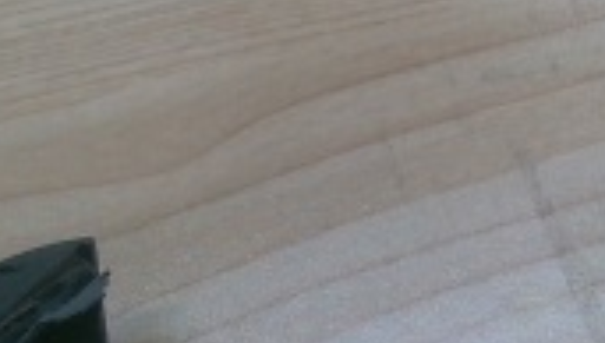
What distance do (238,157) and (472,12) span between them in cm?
4.8

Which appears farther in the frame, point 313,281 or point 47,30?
point 47,30

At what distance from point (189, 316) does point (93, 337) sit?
0.083 ft

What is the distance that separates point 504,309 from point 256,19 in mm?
65

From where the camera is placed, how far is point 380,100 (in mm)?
125

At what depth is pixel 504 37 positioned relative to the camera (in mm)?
129

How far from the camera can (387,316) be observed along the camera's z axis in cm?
10.7

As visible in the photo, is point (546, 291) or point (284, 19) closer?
point (546, 291)

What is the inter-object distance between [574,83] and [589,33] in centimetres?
1.1

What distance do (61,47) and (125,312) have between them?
50 millimetres

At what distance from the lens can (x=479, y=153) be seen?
119 mm

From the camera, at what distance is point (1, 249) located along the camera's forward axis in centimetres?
11.7

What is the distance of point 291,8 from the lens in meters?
0.14

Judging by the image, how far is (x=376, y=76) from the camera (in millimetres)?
127

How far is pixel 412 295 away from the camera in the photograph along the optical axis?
0.11m

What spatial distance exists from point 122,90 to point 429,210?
0.05 meters

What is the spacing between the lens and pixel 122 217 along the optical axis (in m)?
0.12

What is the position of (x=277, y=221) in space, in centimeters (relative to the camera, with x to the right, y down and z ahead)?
(-0.3, 0.8, 11.6)

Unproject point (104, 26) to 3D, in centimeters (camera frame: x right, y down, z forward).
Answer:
(-3.3, -2.5, 13.7)

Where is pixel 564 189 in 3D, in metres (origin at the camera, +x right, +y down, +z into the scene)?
(0.040, 0.003, 0.115)
